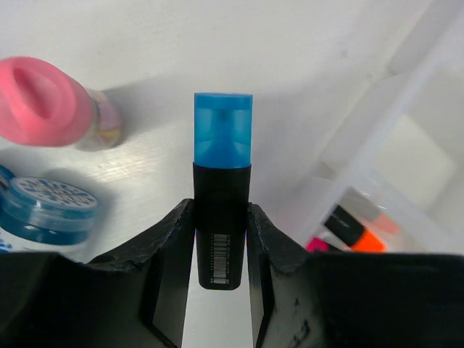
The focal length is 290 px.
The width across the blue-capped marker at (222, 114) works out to 2.5 centimetres.
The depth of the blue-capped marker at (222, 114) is 12.1 centimetres.
